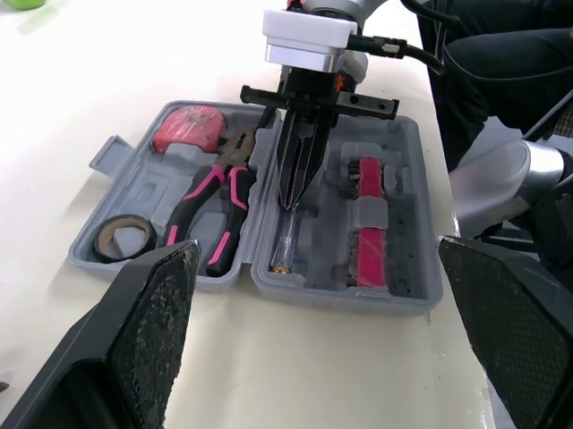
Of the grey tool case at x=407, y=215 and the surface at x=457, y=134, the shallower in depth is the grey tool case at x=407, y=215.
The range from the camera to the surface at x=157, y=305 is 7cm.
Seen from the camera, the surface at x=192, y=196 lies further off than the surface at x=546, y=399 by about 20cm.
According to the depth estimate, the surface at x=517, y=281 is 7cm from the camera.
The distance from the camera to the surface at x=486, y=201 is 41cm.
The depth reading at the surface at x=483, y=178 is 41cm.
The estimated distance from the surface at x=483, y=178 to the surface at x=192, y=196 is 34cm.
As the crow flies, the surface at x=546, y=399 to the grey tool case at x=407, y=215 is 21cm.
